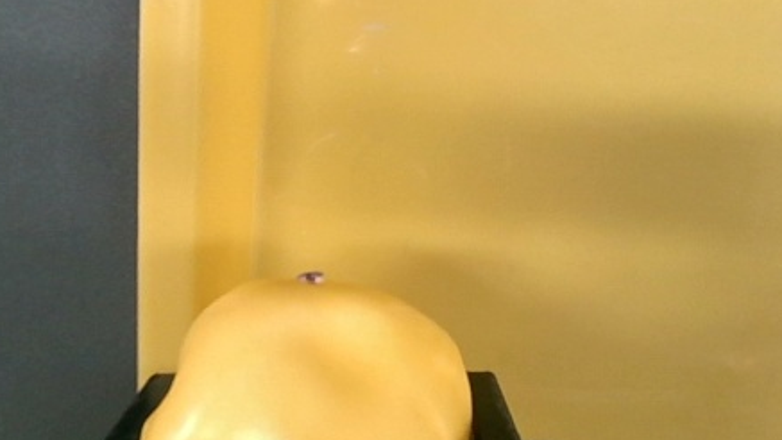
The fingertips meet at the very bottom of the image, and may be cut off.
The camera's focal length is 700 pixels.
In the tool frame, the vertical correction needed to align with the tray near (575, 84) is 8.3 centimetres up.
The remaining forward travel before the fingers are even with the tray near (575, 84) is 2.3 centimetres.
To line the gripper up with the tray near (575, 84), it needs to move 6.4 centimetres to the right.
